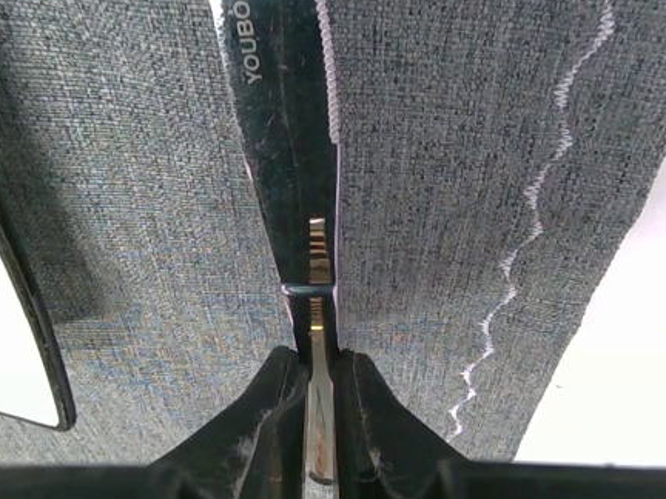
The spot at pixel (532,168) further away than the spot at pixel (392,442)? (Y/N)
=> Y.
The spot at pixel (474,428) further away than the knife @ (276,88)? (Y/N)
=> Y.
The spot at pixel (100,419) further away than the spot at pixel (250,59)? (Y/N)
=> Y.
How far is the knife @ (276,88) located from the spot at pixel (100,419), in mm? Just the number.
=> 142
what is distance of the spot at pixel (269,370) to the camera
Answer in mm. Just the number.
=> 121
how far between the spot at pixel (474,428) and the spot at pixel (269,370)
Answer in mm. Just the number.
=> 102
